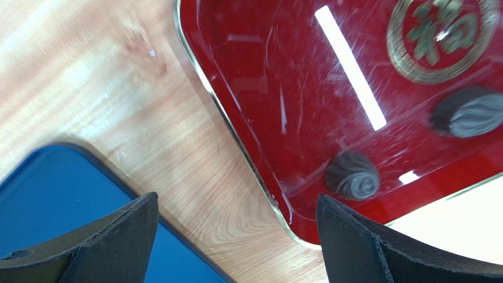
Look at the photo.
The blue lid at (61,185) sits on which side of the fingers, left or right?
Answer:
left
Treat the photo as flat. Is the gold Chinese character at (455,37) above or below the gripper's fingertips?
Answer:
above
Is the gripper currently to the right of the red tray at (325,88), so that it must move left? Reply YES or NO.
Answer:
NO
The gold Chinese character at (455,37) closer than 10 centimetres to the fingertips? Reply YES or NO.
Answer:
NO
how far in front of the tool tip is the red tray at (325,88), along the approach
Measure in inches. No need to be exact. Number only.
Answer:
2
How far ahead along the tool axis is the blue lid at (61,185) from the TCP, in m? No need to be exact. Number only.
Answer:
0.02
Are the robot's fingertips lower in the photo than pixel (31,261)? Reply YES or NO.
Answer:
NO
